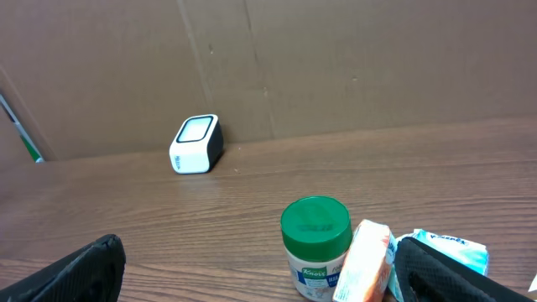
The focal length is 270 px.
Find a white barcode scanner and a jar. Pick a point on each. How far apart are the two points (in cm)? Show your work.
White barcode scanner: pixel (196, 148), depth ≈ 55.4 cm
Jar: pixel (315, 217), depth ≈ 25.5 cm
Difference in the image plane ≈ 19.9 cm
Depth difference = 55.4 − 25.5 = 29.9 cm
Distance = √(difference in the image plane² + depth difference²) = √(19.9² + 29.9²) = 35.9 cm
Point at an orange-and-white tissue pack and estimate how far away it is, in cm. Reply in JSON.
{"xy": [367, 263], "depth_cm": 22.4}
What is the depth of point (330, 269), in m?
0.238
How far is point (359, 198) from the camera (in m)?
0.393
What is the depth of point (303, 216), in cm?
25.9
